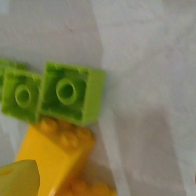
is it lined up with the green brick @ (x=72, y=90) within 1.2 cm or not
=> no
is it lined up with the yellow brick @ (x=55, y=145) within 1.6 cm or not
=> no
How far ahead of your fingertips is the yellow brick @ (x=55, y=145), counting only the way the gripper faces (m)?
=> ~0.029 m
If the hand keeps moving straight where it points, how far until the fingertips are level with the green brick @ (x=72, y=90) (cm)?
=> ~5.2 cm
